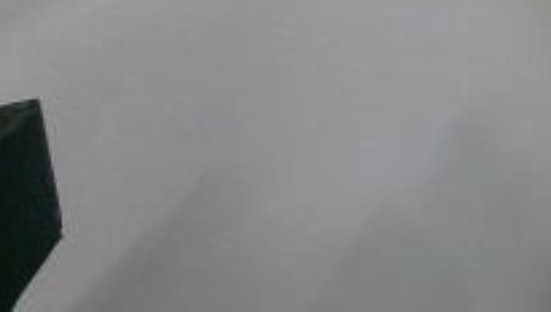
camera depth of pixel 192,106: 138 millimetres.
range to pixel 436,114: 136 millimetres.
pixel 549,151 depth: 132 millimetres.
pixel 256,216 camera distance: 126 millimetres.
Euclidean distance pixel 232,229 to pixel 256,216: 6 millimetres.
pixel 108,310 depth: 118 millimetres.
